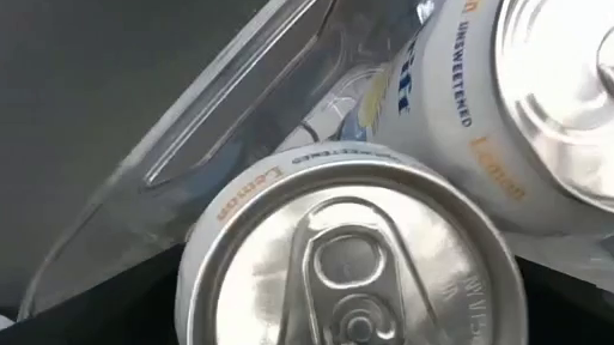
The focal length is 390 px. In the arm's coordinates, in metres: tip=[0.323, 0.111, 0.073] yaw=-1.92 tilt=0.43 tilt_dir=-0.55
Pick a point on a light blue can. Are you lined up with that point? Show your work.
Light blue can: pixel (353, 286)
Where the gripper would land: (333, 260)
Error right in the image ≈ -0.003 m
Error up in the image ≈ 0.000 m
Image right, in the arm's axes = (cos(yaw), sin(yaw)) = (cos(-1.92), sin(-1.92)) = (-0.342, -0.940)
Image up, in the arm's axes = (-sin(yaw), cos(yaw)) = (0.940, -0.342)
Move = error right × image right + error up × image up = -0.003 × (-0.342, -0.940) + 0.000 × (0.940, -0.342) = (0.001, 0.003) m
Target = tip + move = (0.323, 0.111) + (0.001, 0.003) = (0.324, 0.114) m
Length of the move = √(0.001² + 0.003²) = 0.003 m
Lined up (within 0.02 m)? 0.003 < 0.02, so yes
